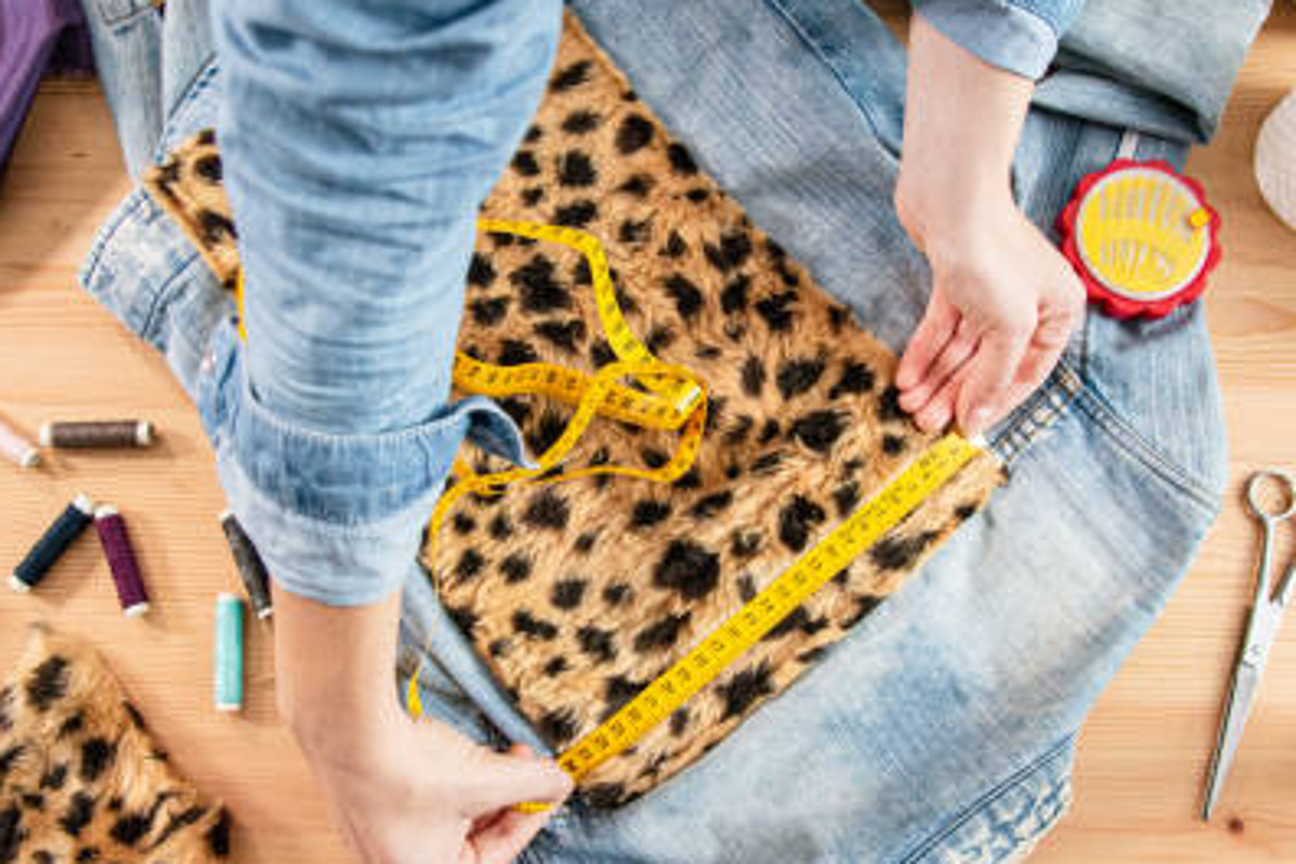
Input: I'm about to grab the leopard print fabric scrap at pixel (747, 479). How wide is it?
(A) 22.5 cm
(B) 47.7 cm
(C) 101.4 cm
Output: (A)
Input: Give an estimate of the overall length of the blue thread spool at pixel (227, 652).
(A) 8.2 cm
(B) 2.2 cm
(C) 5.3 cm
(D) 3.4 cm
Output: (C)
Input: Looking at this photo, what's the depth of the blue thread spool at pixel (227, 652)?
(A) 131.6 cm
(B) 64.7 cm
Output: (B)
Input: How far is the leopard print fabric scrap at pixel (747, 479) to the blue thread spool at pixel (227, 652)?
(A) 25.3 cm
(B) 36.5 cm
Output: (A)
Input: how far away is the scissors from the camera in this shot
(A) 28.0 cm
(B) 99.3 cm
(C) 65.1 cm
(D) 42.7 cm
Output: (C)
